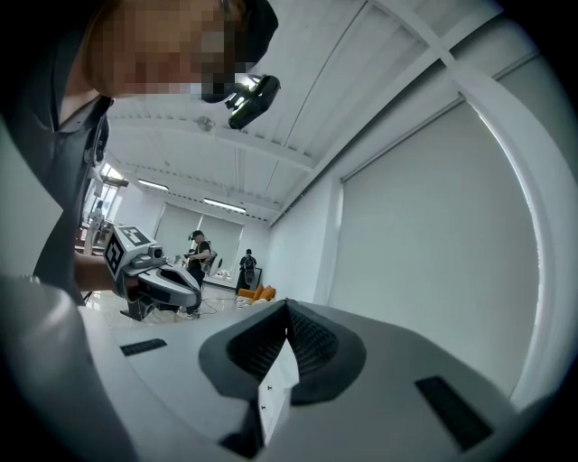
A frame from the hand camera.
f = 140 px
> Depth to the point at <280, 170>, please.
about 219.5 centimetres
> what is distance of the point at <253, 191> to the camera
about 307.3 centimetres
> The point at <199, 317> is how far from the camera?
about 191.5 centimetres
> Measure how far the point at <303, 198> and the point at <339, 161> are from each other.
about 105.4 centimetres
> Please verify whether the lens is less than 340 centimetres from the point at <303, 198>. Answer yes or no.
yes
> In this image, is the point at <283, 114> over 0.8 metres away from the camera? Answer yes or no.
yes
